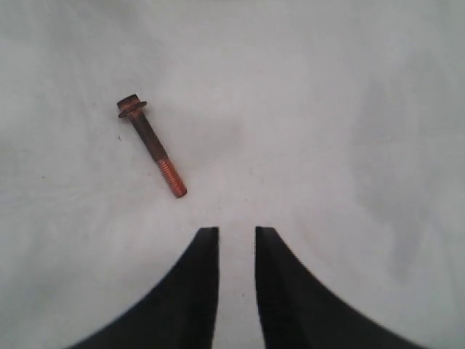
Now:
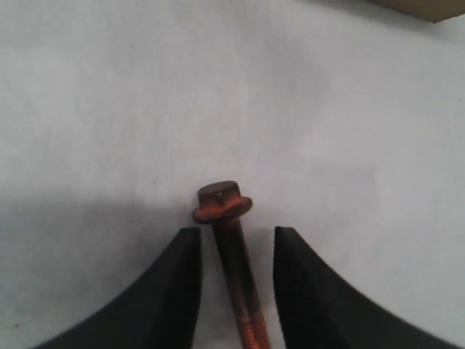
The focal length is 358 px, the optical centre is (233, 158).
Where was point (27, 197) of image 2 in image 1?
[29, 119]
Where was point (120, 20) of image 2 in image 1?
[49, 31]
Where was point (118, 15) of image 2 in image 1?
[47, 29]
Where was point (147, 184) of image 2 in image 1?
[84, 106]
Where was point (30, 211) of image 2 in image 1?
[31, 125]
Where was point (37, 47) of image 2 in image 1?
[14, 52]
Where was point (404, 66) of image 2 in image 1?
[217, 21]
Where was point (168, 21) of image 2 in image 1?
[73, 26]
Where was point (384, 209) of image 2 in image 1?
[225, 101]
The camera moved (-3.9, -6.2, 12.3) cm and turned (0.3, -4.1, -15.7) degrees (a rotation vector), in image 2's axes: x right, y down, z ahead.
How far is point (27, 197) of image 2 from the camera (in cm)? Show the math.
Same point in image 1: (29, 119)
Lens distortion: small
Without the rotation = (29, 119) rotated by (-0.3, 4.1, 15.7) degrees = (79, 74)
Shift in y = 74 − 197 = -123 px
Pixels from centre = 74 − 158 = -84 px
Depth = (focal length × move down − pixels from centre × move ahead) ÷ shift = (358 × (-6.2) − (-84) × 12.3) ÷ (-123) = (-2219.6 − (-1033.2)) ÷ (-123) = -1186.4 ÷ (-123) = 9.6 cm
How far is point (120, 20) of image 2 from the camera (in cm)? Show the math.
Same point in image 1: (49, 31)
Lens distortion: small
Without the rotation = (49, 31) rotated by (-0.3, 4.1, 15.7) degrees = (119, -3)
Shift in y = -3 − 20 = -23 px
Pixels from centre = -3 − 158 = -161 px
Depth = (focal length × move down − pixels from centre × move ahead) ÷ shift = (358 × (-6.2) − (-161) × 12.3) ÷ (-23) = (-2219.6 − (-1980.3)) ÷ (-23) = -239.3 ÷ (-23) = 10.4 cm
